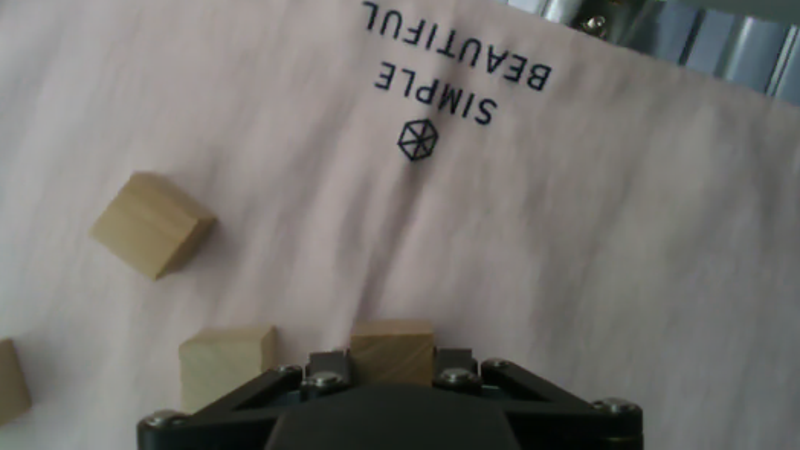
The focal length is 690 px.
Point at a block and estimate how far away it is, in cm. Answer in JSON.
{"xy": [151, 226], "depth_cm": 25.8}
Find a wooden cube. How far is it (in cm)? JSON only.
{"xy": [226, 356], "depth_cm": 25.7}
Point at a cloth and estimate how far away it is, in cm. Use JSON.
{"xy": [628, 238], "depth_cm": 28.8}
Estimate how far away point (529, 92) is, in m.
0.289
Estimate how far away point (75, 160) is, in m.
0.286
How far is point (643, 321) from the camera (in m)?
0.287
